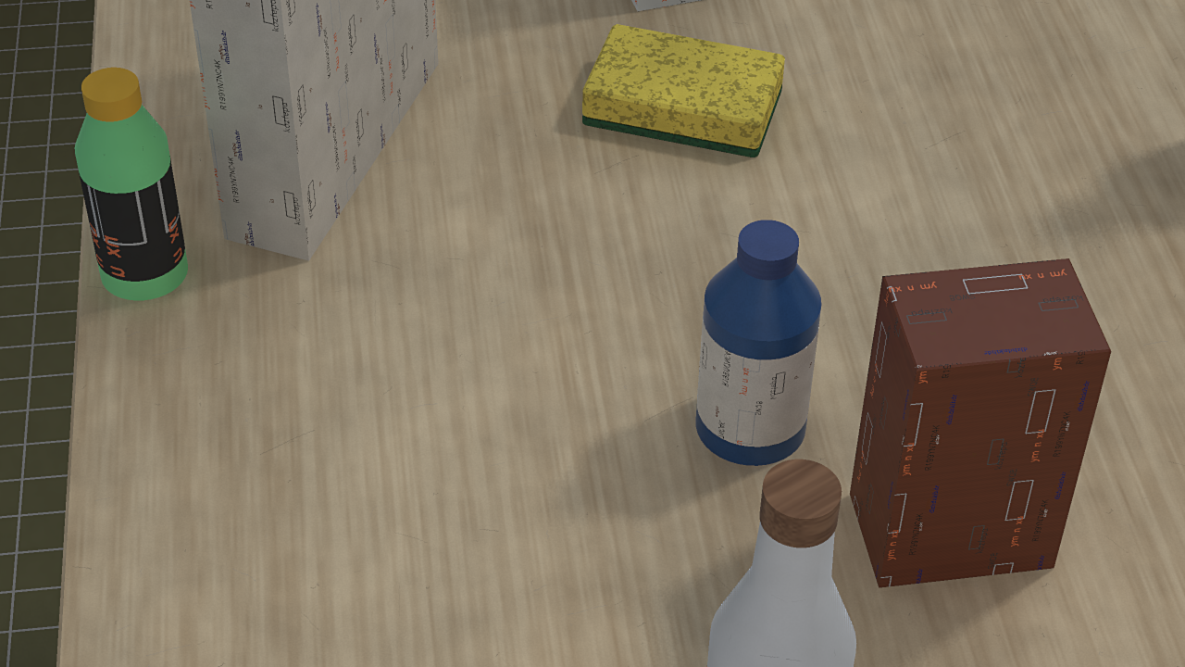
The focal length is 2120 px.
How far does the box seen at 975,420 lie from the point of view of this shot?
a. 98 cm
b. 50 cm
=> a
The sponge seen at 683,90 or the bottle seen at 757,349: which one is nearer the camera?
a. the bottle
b. the sponge
=> a
Teleop here, how wide is the box seen at 975,420 so I can set the jaws?
a. 11 cm
b. 31 cm
c. 19 cm
d. 53 cm
=> a
Not the length, the width: how wide is the bottle seen at 757,349?
a. 6 cm
b. 9 cm
c. 4 cm
=> a
